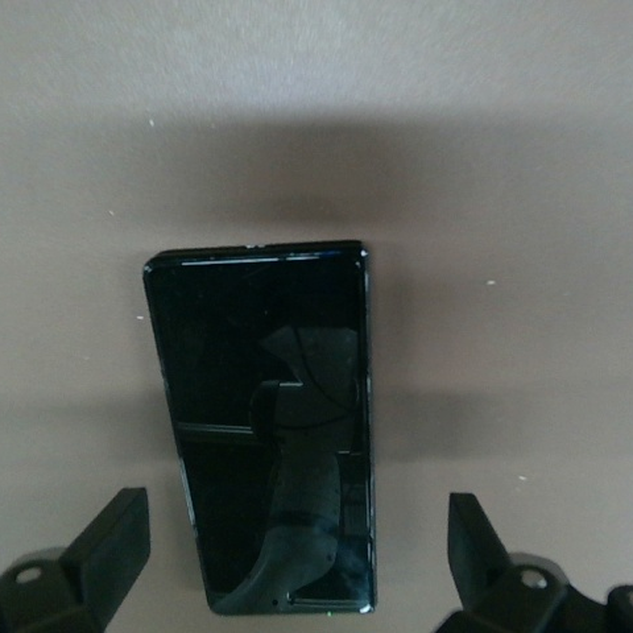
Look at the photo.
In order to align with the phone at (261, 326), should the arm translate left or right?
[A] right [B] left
[B] left
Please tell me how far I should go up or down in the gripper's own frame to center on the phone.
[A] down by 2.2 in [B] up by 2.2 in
[B] up by 2.2 in
